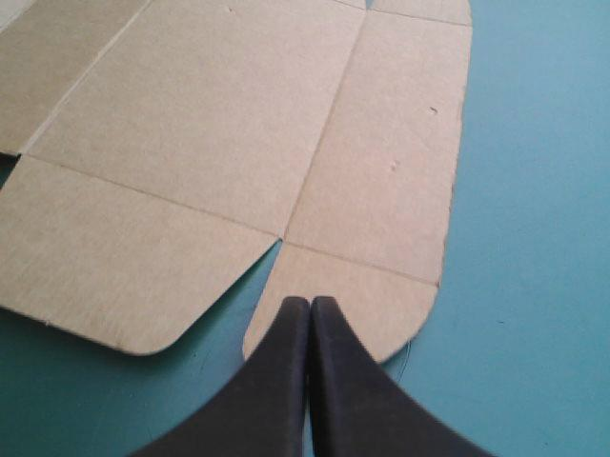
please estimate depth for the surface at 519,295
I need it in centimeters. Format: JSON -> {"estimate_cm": 28.2}
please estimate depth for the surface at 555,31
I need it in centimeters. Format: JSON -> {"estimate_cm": 43.5}
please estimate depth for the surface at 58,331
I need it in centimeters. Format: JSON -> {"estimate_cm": 25.6}
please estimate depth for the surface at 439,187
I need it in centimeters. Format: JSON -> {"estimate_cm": 32.2}
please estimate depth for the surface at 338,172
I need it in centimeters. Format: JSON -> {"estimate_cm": 32.4}
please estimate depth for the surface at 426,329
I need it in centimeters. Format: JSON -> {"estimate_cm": 26.6}
